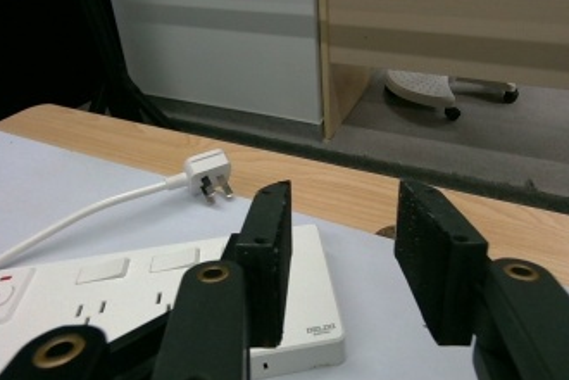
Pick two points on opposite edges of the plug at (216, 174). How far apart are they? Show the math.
True size ≈ 3.3 cm
Endpoints: (191, 183), (230, 170)
Apparent size = sqrt((230 - 191)^2 + (183 - 170)^2) = 41 px
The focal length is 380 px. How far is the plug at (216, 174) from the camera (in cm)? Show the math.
Distance from the camera = focal length * true size / apparent size = 380 * 3.3 / 41 = 30.6 cm
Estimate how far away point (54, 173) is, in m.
0.359
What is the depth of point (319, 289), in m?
0.211
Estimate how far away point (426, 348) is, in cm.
20.6
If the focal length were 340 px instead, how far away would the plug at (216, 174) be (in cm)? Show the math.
Distance from the camera = focal length * true size / apparent size = 340 * 3.3 / 41 = 27.4 cm
